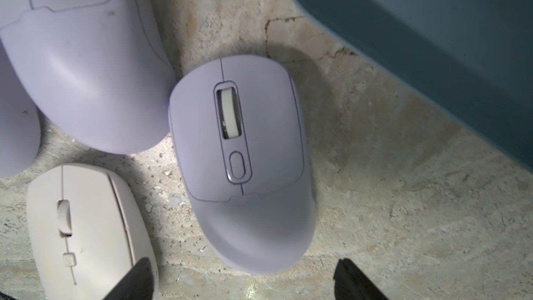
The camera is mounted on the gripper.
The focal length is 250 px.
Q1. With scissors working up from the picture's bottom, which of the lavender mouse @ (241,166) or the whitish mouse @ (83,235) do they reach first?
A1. the whitish mouse

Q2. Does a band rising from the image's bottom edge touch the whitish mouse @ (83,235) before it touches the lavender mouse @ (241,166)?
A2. yes

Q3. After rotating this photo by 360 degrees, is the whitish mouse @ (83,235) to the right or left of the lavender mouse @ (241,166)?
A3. left

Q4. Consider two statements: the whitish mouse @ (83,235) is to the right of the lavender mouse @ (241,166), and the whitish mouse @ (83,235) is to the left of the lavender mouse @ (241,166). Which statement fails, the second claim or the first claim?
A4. the first claim

